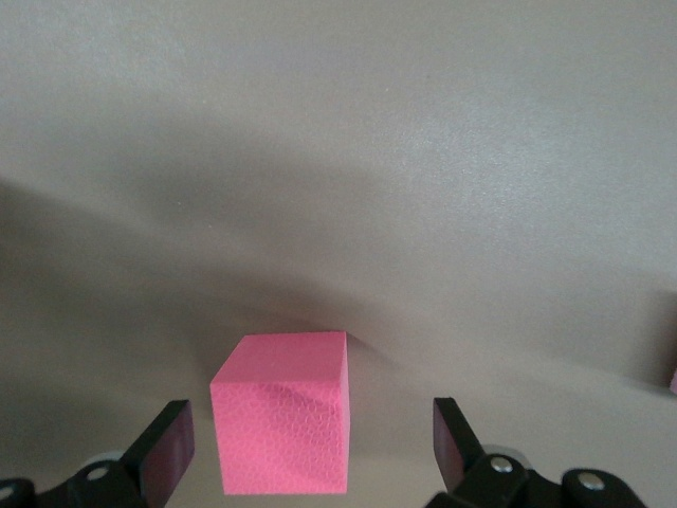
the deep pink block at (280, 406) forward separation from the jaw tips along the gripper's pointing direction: 19 millimetres.
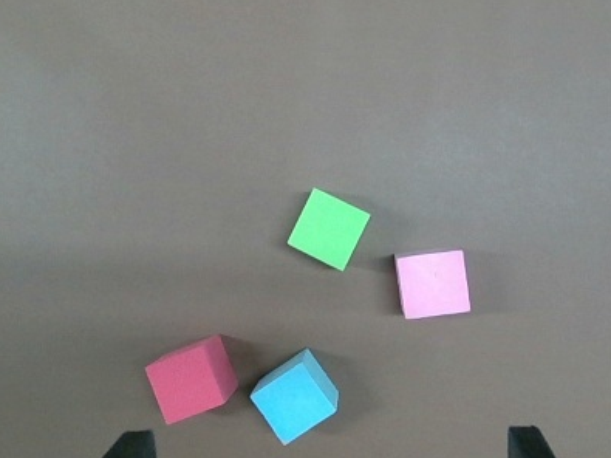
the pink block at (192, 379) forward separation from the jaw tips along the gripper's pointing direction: 391 millimetres.
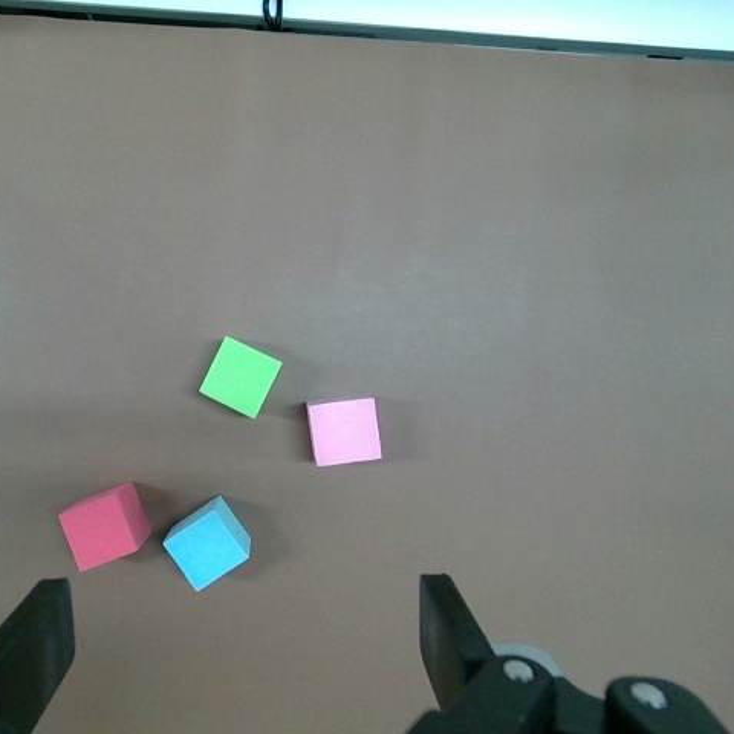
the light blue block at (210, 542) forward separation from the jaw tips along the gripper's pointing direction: 385 millimetres.
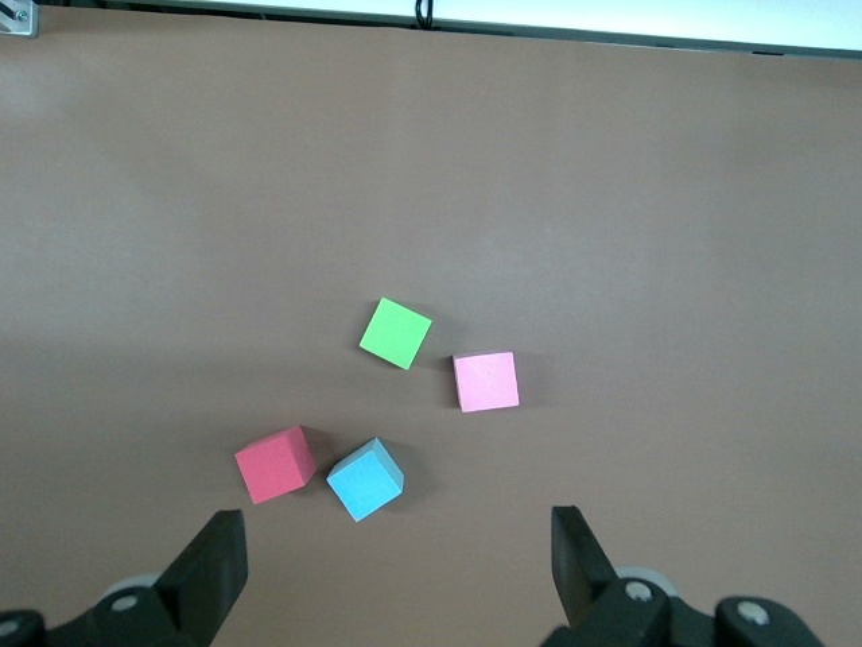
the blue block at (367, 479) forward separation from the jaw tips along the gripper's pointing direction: 386 millimetres.
